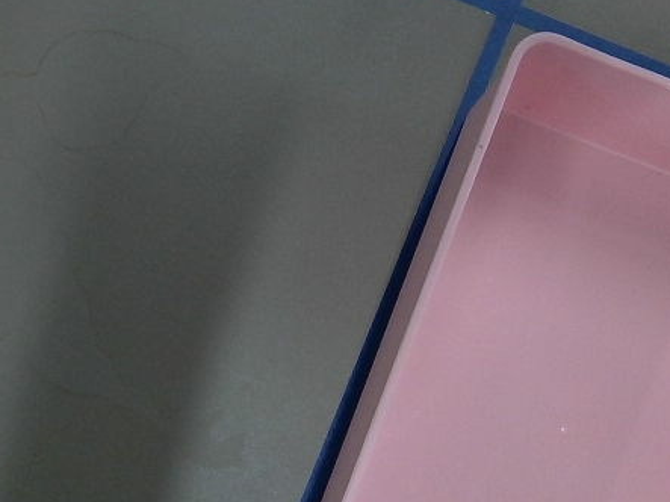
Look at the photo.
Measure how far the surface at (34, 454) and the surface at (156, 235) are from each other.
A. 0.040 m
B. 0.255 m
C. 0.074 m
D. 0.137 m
D. 0.137 m
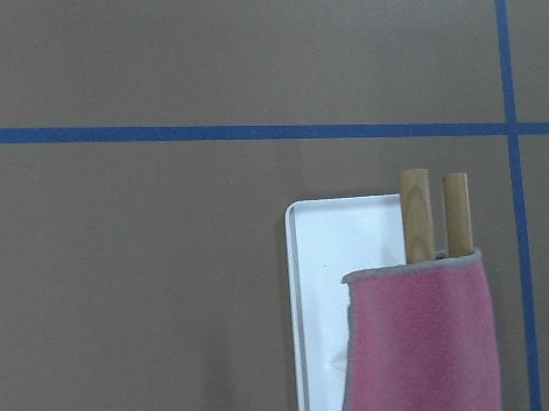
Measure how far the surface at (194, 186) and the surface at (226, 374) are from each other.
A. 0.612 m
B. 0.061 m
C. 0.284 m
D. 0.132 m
D. 0.132 m
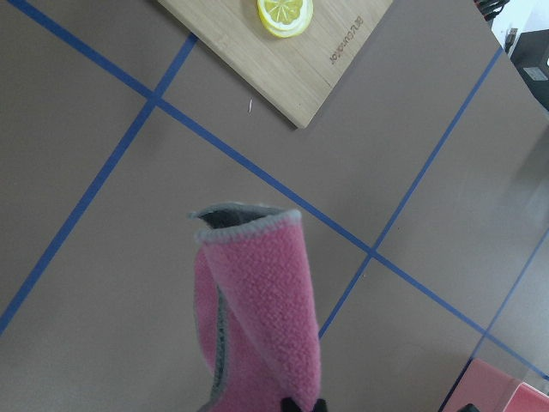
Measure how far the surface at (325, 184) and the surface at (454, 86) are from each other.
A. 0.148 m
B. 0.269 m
B. 0.269 m
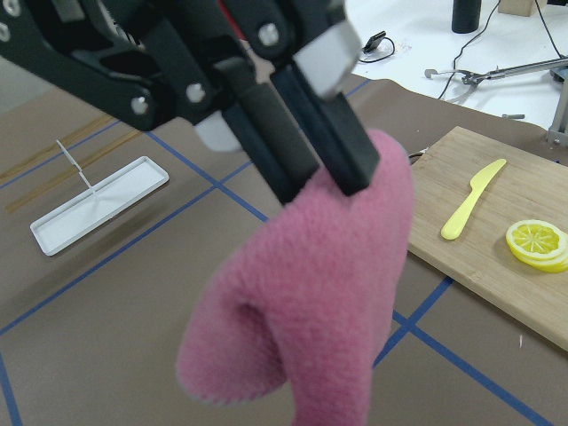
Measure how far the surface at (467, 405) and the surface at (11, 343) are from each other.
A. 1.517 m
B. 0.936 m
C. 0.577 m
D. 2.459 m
C. 0.577 m
